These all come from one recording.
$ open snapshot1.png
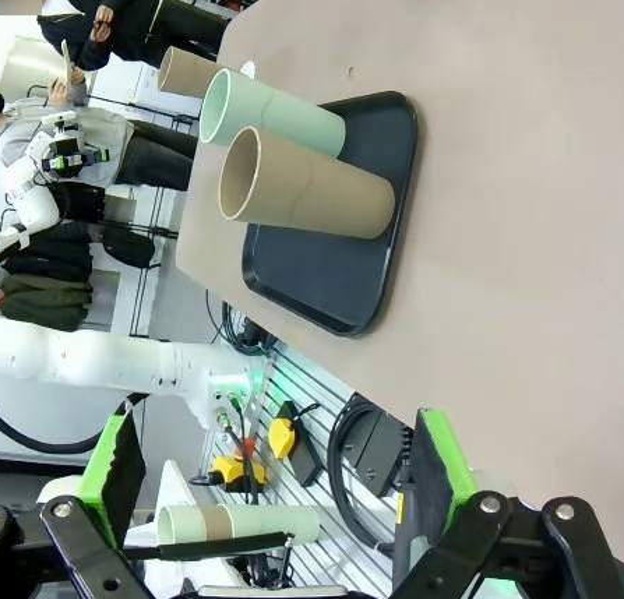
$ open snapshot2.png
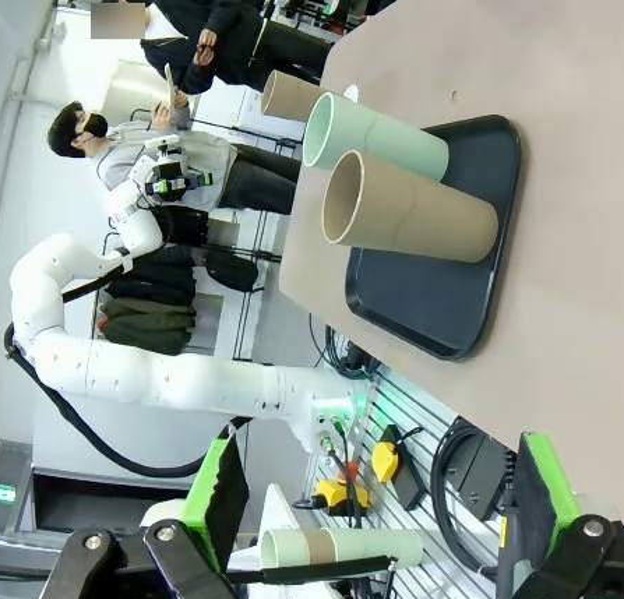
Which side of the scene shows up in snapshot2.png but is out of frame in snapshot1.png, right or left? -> Left.
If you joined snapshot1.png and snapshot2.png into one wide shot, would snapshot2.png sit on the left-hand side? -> Yes.
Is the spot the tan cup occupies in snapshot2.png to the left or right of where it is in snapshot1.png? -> Right.
